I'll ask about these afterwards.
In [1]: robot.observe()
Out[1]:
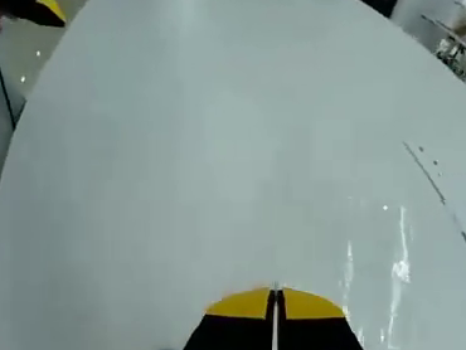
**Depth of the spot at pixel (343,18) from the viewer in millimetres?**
Around 715 mm.

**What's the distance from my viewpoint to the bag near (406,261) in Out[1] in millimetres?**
Around 238 mm.

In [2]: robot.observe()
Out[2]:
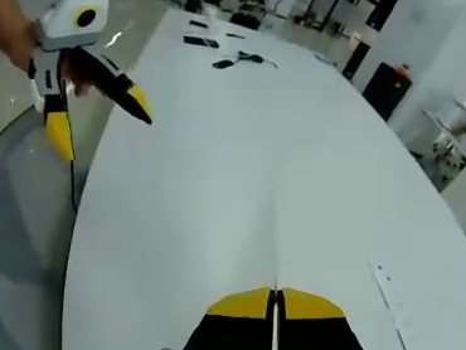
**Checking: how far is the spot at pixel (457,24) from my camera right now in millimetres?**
Around 1667 mm.

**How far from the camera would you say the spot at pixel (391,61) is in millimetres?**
Around 2562 mm.

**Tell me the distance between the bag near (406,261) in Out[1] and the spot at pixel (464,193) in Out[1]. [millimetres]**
Around 209 mm.

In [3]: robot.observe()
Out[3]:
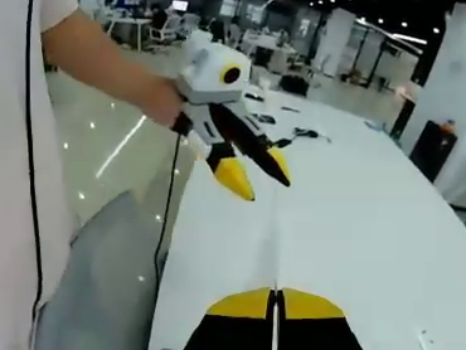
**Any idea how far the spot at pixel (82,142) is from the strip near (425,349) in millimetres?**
Around 3102 mm.

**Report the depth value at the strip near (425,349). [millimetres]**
Around 393 mm.

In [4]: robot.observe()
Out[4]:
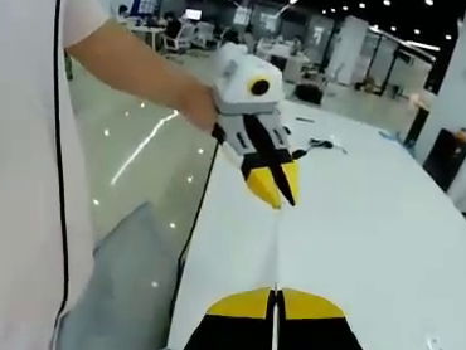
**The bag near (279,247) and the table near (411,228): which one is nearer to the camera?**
The bag.

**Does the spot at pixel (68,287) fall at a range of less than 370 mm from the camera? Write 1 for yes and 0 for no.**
1

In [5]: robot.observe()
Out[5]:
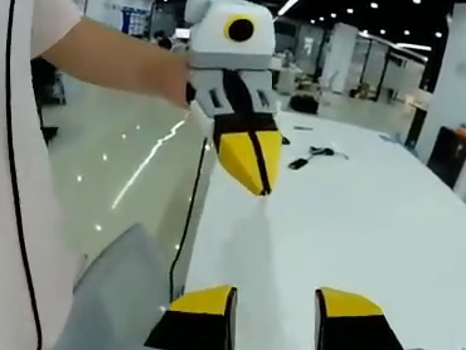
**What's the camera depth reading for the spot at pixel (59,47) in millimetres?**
Around 302 mm.

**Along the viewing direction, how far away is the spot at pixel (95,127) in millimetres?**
Around 3669 mm.

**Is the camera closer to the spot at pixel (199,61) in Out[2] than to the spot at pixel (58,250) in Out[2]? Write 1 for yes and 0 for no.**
0

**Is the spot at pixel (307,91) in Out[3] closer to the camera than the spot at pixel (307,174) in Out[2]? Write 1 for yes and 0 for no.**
0

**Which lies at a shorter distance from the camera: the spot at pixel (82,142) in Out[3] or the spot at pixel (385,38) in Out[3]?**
The spot at pixel (82,142) in Out[3].

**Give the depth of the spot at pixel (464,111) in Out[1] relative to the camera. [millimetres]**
Around 494 mm.

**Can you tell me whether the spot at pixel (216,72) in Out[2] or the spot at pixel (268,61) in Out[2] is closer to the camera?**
The spot at pixel (216,72) in Out[2].

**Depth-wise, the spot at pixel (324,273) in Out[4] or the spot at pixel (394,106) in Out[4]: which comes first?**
The spot at pixel (324,273) in Out[4].

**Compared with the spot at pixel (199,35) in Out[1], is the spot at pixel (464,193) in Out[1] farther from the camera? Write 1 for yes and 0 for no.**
0

